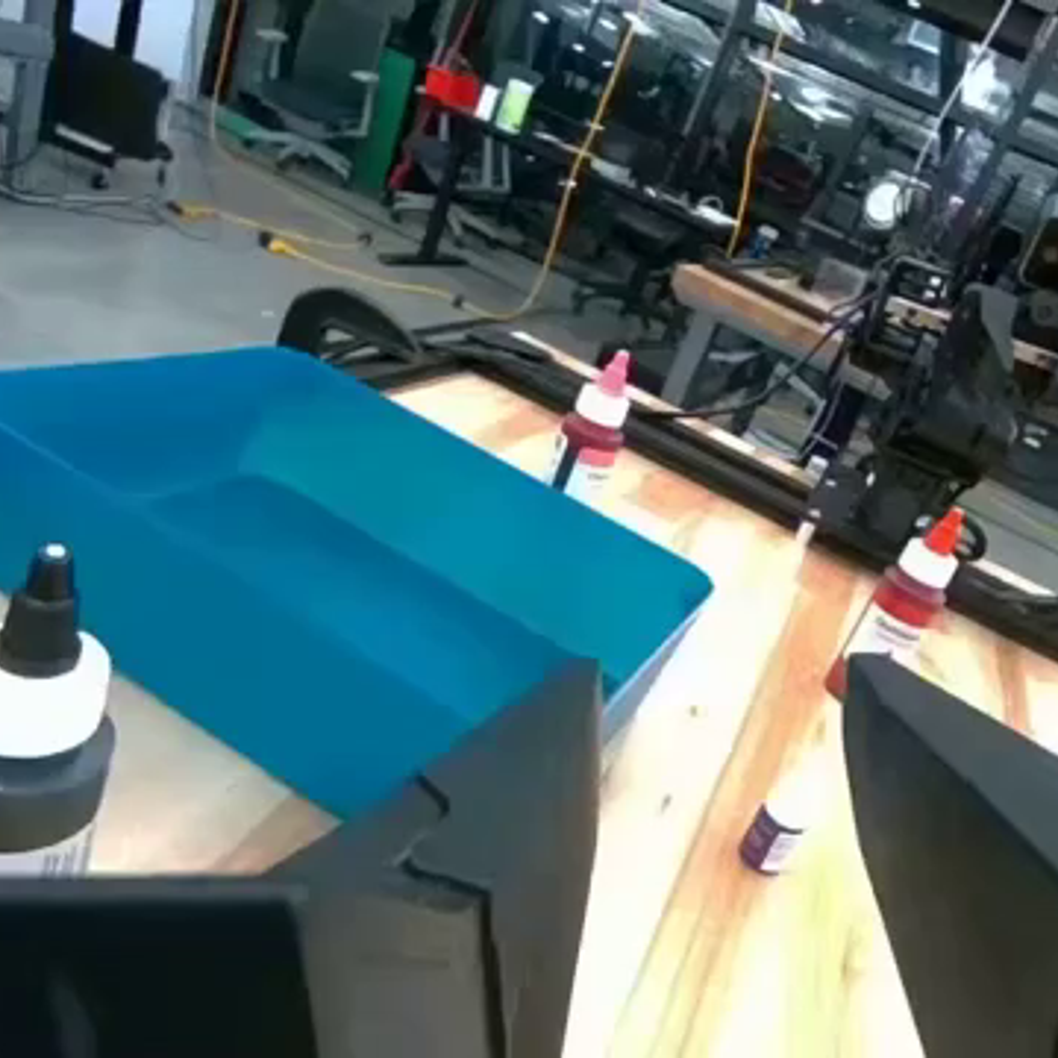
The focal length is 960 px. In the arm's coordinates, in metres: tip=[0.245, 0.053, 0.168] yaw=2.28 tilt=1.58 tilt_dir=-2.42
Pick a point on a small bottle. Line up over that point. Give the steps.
Small bottle: at (22, 733)
Spot straight below the gripper: below the picture
Gap right in the picture ≈ -0.104 m
Gap up in the picture ≈ 0.060 m
Picture right, in the arm's axes = (cos(yaw), sin(yaw)) = (cos(2.28), sin(2.28)) = (-0.651, 0.759)
Picture up, in the arm's axes = (-sin(yaw), cos(yaw)) = (-0.759, -0.651)
Move = gap right × picture right + gap up × picture up = -0.104 × (-0.651, 0.759) + 0.060 × (-0.759, -0.651) = (0.022, -0.118) m
Target = tip + move = (0.245, 0.053) + (0.022, -0.118) = (0.267, -0.065) m
Distance to move = √(0.022² + (-0.118)²) = 0.120 m
Lined up before moving (within 0.02 m)? 0.120 ≥ 0.02, so no
